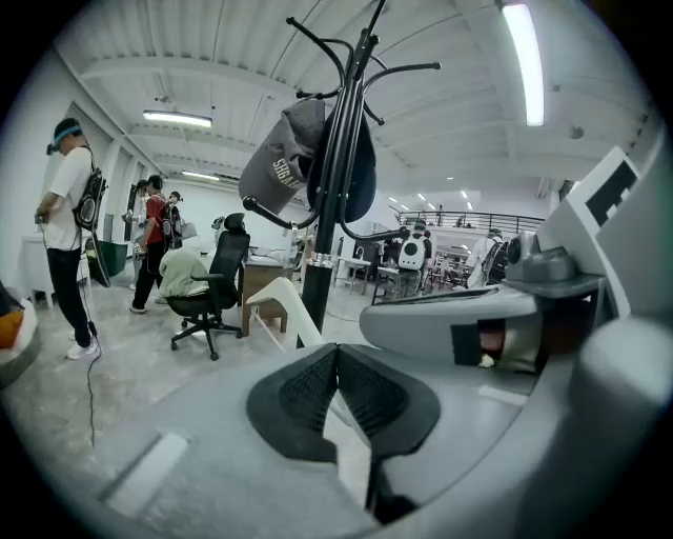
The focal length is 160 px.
When you look at this photo, can you tell me which of the two, the spot at (246,138) or the spot at (194,264), is positioned farther away from the camera that took it? Reply in plain English.
=> The spot at (246,138) is more distant.
Seen from the camera, which is farther off, the spot at (233,222) or the spot at (404,143)? Reply in plain English.
=> The spot at (404,143) is the farther one.
how far between the spot at (246,138) and the spot at (233,222)
Reply in plain English.
=> ~2657mm
What is the true 3D distance from the spot at (325,200) to the spot at (404,143)? Reply in plain English.
=> Estimated: 3012mm.
The spot at (199,302) is it farther from camera than the spot at (325,200)?
=> yes
What's the z-distance of the spot at (328,226) from the camera? Reply in plain English.
=> Roughly 285mm from the viewpoint.
From the spot at (194,264), how far is the spot at (199,302)? Reply in plain English.
=> My estimate is 363mm.
